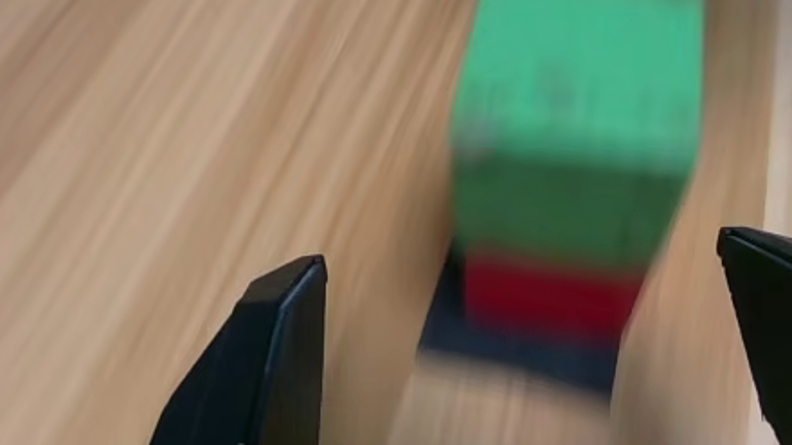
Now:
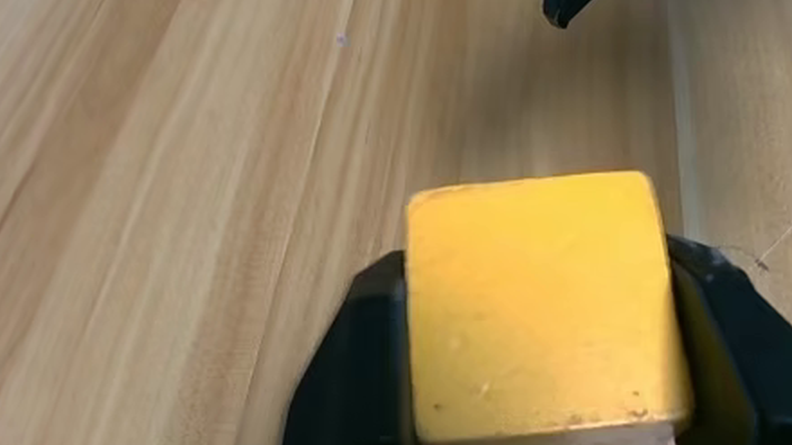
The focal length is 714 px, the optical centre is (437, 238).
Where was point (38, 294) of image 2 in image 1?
[92, 60]
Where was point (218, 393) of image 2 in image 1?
[250, 166]
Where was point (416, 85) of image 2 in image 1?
out of view
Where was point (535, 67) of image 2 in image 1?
out of view
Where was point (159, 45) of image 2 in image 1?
out of view
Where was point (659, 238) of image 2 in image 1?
moved
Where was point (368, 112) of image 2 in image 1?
out of view
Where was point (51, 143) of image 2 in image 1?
out of view
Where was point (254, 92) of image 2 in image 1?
out of view
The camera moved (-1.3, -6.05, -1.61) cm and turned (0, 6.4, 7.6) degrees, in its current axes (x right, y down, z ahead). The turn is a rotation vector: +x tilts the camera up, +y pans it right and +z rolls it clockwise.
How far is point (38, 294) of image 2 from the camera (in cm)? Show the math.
In image 1: (92, 60)
Lens distortion: small
Corrected for the turn = (92, 60) rotated by (0, -6.4, -7.6) degrees = (-35, 104)
Shift in y = 104 - 294 = -190 px
Pixels from centre = 104 - 238 = -134 px
Depth = (focal length * move down - pixels from centre * move ahead) / shift = (714 * (-6.05) - (-134) * (-1.61)) / (-190) = (-4319.7 - 215.74) / (-190) = -4535.44 / (-190) = 23.9 cm
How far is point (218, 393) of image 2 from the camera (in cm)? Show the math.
In image 1: (250, 166)
Lens distortion: small
Corrected for the turn = (250, 166) rotated by (0, -6.4, -7.6) degrees = (154, 195)
Shift in y = 195 - 393 = -198 px
Pixels from centre = 195 - 238 = -43 px
Depth = (focal length * move down - pixels from centre * move ahead) / shift = (714 * (-6.05) - (-43) * (-1.61)) / (-198) = (-4319.7 - 69.23) / (-198) = -4388.93 / (-198) = 22.2 cm
